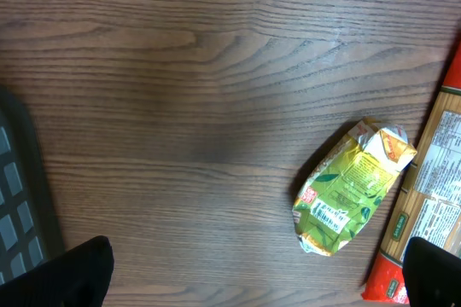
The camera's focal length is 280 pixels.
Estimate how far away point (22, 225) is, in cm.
23.9
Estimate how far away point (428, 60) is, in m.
0.26
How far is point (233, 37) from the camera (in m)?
0.25
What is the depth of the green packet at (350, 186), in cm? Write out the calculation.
True size ≈ 6.4 cm
Opposite edges: (321, 162), (376, 207)
Size in pixels = √((376 − 321)² + (207 − 162)²) = 71 px
Depth = focal length × true size / size in pixels = 280 × 6.4 / 71 = 25.2 cm
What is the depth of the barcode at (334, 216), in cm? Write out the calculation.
True size ≈ 3.4 cm
Opposite edges: (315, 204), (345, 224)
Size in pixels = √((345 − 315)² + (224 − 204)²) = 36 px
Depth = focal length × true size / size in pixels = 280 × 3.4 / 36 = 26.4 cm
